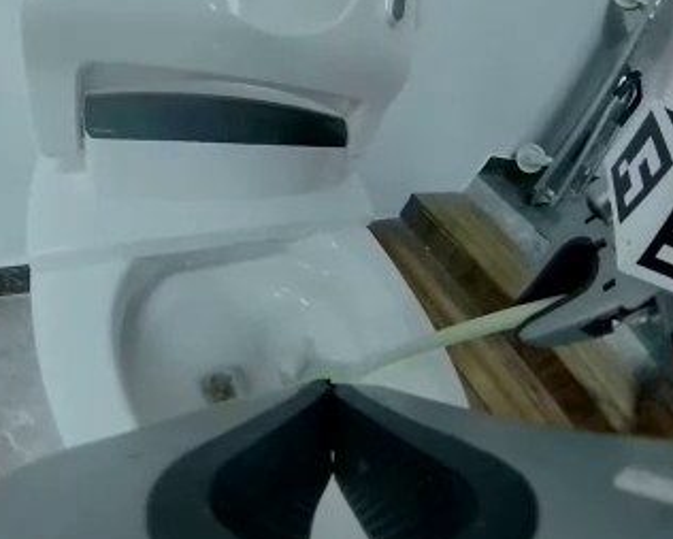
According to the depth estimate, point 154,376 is 34.1cm from the camera.
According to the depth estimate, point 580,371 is 80.2cm from the camera.
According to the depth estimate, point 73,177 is 23.5cm from the camera.
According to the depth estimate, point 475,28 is 63.5cm from the camera.
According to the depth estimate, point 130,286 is 28.1cm from the camera.
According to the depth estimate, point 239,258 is 44.5cm from the camera.
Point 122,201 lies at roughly 25.8cm from the camera.
